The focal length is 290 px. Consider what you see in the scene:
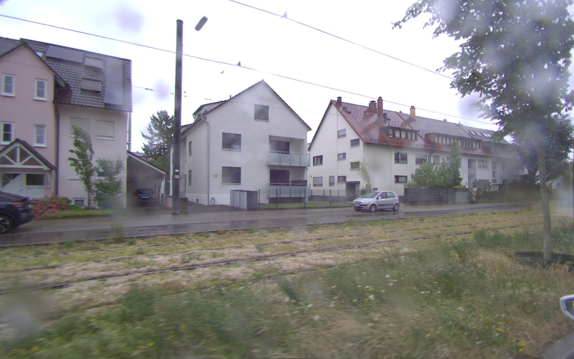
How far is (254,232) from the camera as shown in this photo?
1036cm

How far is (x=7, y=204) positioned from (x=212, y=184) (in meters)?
23.5

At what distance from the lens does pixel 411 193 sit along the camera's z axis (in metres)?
29.5

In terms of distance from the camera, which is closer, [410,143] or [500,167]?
[410,143]

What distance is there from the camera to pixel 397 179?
35.5m

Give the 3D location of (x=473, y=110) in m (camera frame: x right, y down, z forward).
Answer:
(3.50, -1.29, 5.57)

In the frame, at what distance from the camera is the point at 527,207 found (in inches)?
863

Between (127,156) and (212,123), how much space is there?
695 cm

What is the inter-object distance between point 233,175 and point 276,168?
5.03 m

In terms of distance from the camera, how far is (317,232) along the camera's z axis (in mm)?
10228

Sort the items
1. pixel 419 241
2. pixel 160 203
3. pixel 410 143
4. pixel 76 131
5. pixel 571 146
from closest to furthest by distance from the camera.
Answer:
pixel 419 241, pixel 76 131, pixel 160 203, pixel 410 143, pixel 571 146

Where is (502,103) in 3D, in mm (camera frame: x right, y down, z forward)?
(3997, -1414, 5505)

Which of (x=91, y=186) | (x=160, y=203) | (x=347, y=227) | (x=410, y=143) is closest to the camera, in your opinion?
(x=347, y=227)

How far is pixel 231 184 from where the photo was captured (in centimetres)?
2541

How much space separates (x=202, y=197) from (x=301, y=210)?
31.6 feet

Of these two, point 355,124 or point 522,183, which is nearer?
point 355,124

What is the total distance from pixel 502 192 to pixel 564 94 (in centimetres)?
4797

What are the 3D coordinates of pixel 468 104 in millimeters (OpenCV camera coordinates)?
(3446, -1424, 5661)

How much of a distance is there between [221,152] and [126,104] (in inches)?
301

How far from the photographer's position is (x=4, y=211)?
5.11 feet

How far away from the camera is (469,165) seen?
1736 inches

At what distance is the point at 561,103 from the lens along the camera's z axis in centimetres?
496

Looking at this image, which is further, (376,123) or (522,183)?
(522,183)
